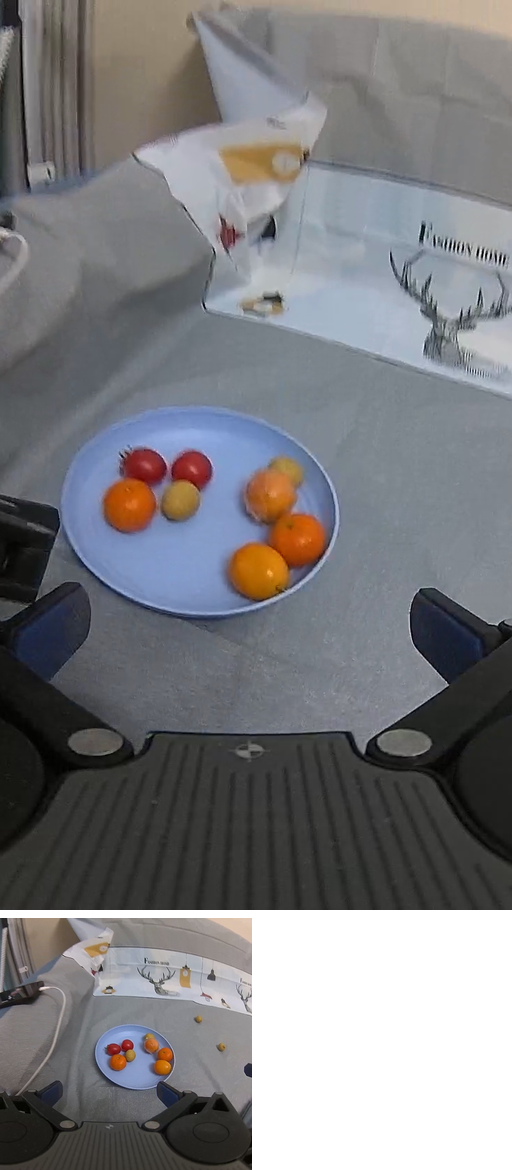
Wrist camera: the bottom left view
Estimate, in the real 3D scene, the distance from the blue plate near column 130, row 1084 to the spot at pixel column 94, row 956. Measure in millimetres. 529
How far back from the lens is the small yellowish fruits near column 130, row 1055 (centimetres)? 34.3
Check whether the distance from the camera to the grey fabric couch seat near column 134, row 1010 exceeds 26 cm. yes
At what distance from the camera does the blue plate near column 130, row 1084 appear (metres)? 0.309
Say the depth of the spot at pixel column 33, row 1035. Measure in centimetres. 20.4
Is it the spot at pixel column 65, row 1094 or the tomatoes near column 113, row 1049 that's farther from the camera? tomatoes near column 113, row 1049
